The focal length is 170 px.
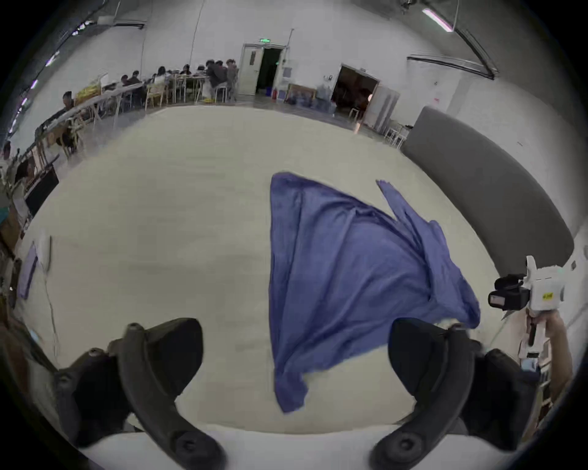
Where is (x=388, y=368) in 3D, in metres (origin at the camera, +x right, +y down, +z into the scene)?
(0.148, 0.208, 0.194)

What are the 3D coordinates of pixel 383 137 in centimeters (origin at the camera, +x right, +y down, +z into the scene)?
(310.7, -343.2, 494.0)

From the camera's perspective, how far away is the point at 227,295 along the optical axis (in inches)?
8.65

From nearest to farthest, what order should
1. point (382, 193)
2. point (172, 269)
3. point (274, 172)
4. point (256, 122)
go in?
point (172, 269)
point (274, 172)
point (382, 193)
point (256, 122)

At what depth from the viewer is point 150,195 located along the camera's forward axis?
0.971ft

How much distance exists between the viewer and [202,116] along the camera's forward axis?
737 mm

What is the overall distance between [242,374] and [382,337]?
0.695 feet

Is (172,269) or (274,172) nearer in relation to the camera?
(172,269)

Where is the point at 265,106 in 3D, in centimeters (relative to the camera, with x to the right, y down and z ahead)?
(-80.3, -355.7, 388.4)

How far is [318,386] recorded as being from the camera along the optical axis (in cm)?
16.8

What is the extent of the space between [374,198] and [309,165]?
231 millimetres

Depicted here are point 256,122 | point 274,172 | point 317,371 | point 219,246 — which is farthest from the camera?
point 256,122

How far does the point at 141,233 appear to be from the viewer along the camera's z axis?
0.777 ft

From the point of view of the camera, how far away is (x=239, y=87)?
15.308 ft

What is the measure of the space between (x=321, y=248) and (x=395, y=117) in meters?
8.28

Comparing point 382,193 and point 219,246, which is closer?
point 219,246

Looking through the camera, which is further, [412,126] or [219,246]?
[412,126]

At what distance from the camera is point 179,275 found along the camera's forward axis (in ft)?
0.71

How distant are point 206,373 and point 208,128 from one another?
2.728 feet

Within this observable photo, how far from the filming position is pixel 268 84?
4.90 metres

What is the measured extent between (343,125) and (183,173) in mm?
5157

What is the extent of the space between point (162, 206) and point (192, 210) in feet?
0.24

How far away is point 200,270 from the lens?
0.23 m
